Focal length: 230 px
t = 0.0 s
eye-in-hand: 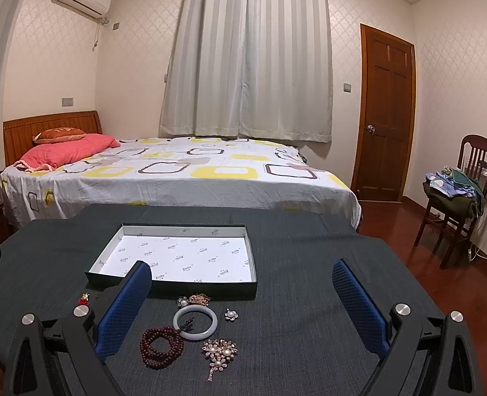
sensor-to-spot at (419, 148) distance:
199.0 cm.
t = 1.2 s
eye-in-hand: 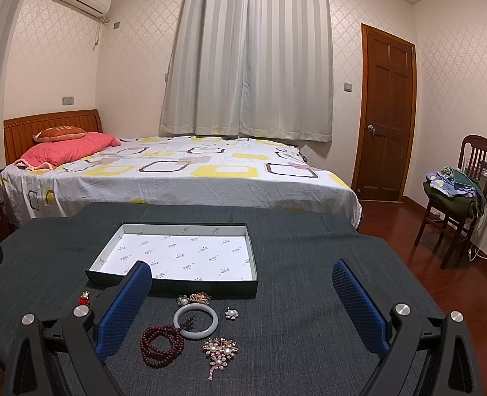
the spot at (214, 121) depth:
201.4 cm.
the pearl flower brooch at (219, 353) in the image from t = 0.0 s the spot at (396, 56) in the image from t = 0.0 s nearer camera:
The pearl flower brooch at (219, 353) in the image from t = 0.0 s.
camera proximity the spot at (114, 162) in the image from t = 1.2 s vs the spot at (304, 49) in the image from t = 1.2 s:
The spot at (114, 162) in the image from t = 1.2 s.
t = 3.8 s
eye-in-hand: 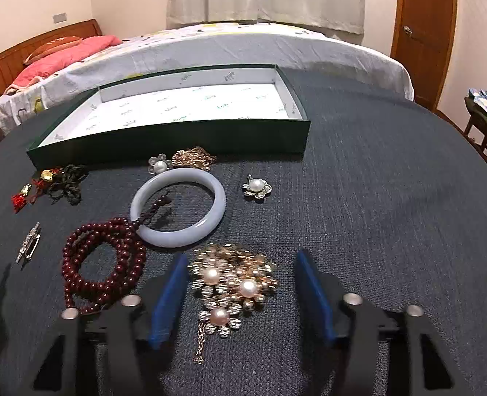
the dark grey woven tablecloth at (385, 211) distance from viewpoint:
14.8 cm.
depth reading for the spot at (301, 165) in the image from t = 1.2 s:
109.0 cm.
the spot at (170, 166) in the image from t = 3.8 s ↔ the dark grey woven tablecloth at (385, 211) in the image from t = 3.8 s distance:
17.5 cm.
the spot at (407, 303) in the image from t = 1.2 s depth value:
31.4 cm.
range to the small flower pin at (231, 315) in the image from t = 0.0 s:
31.9 cm.
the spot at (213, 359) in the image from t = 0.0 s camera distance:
23.9 cm.
